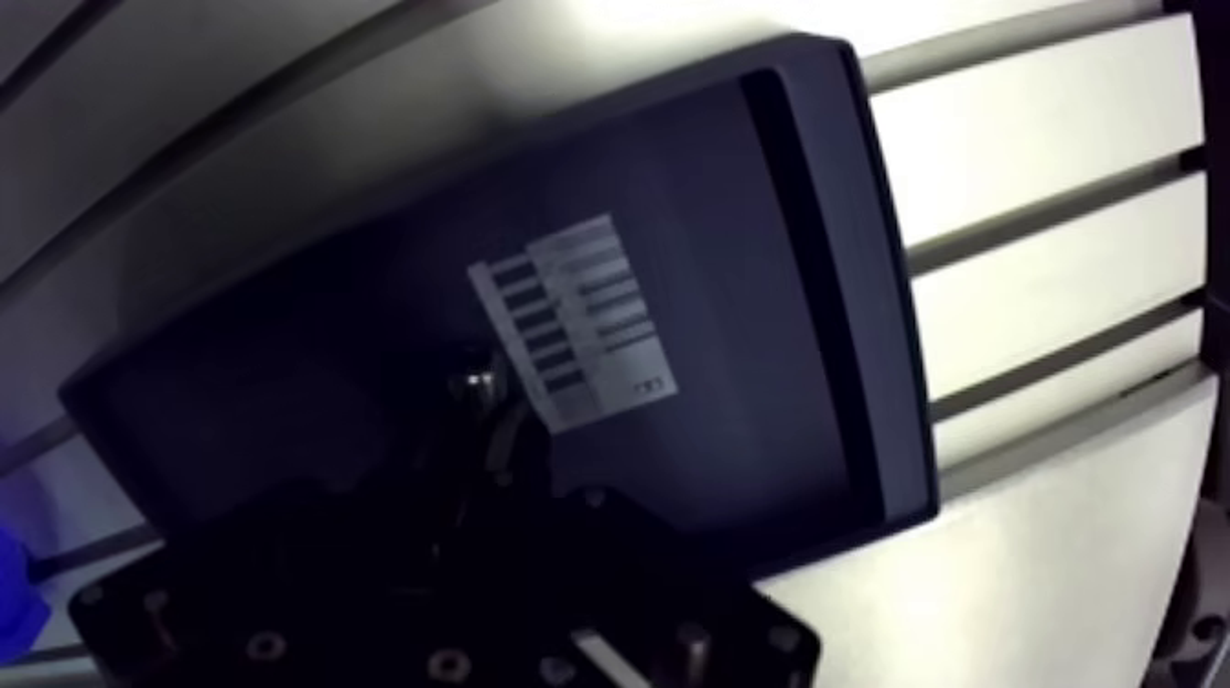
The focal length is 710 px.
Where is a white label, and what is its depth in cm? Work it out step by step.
Location: (561, 297)
Endpoints: (509, 354), (644, 302)
Apparent size = √((644 − 509)² + (354 − 302)²) = 145 px
Actual size ≈ 3.5 cm
Depth = focal length × actual size ÷ apparent size = 710 × 3.5 ÷ 145 = 17.1 cm
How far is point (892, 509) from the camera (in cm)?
17.1
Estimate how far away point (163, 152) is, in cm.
15.3
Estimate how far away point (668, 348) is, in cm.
17.1
